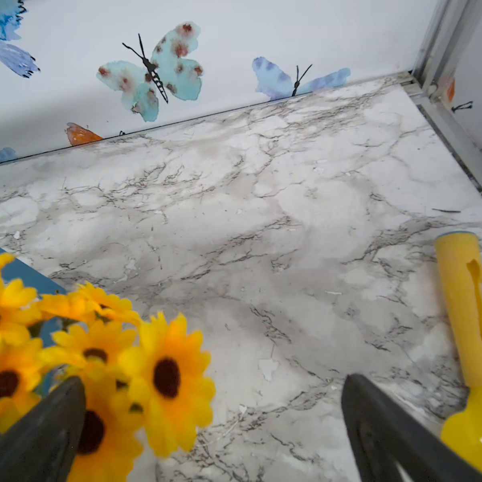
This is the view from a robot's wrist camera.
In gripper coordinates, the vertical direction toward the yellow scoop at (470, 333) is down.
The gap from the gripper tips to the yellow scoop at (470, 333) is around 7.7 in.
